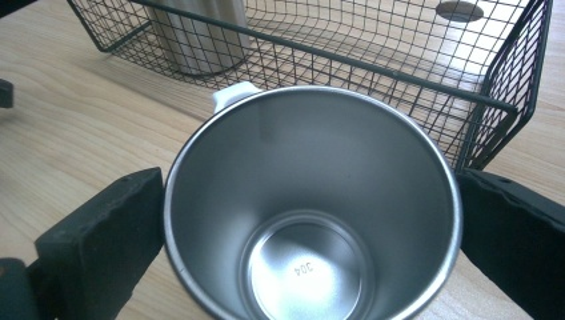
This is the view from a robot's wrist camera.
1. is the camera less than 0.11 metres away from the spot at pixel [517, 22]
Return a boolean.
false
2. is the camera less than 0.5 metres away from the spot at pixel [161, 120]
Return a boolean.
true
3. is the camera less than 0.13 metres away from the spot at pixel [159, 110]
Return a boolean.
false
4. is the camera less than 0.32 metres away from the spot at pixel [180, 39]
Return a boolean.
true
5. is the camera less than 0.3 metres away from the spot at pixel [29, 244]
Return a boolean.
true
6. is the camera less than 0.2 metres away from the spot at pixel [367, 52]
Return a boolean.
false
